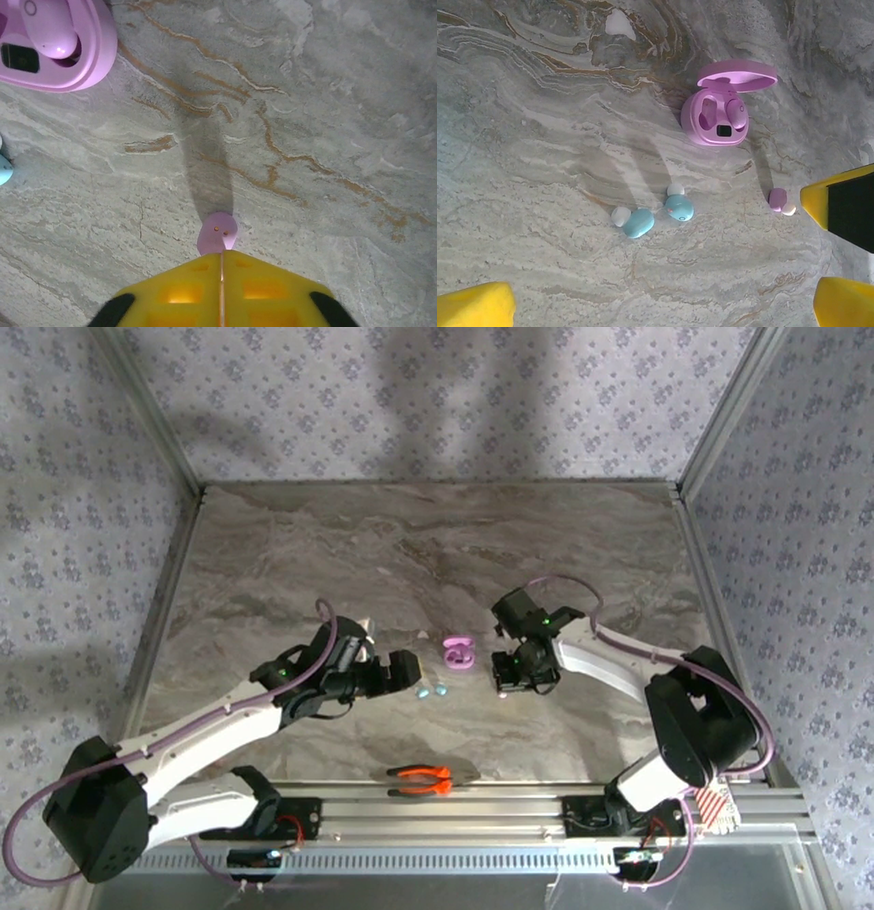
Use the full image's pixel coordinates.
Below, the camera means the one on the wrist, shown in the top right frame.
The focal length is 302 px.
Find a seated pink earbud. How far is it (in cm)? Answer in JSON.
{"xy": [736, 114], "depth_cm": 22.1}
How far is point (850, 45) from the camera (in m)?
0.369
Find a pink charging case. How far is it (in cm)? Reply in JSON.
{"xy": [719, 114], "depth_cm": 21.8}
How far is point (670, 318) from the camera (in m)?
0.217
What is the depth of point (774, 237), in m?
0.284
